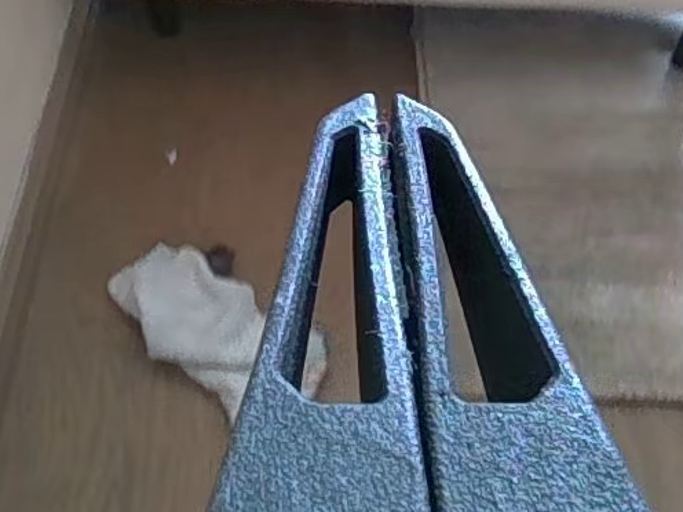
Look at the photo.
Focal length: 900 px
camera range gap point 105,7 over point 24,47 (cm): 26.5
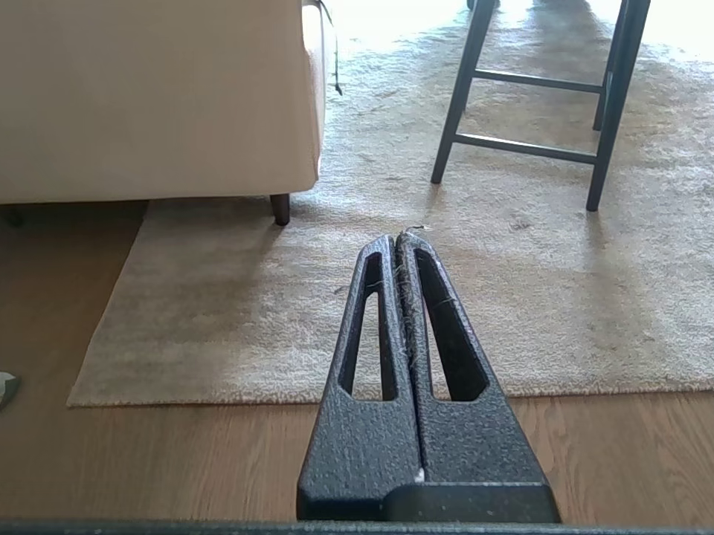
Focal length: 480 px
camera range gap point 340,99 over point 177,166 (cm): 56.4
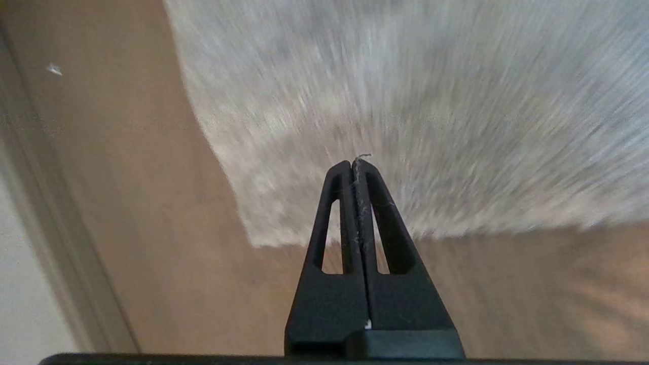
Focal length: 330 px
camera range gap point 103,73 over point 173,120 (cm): 5.4
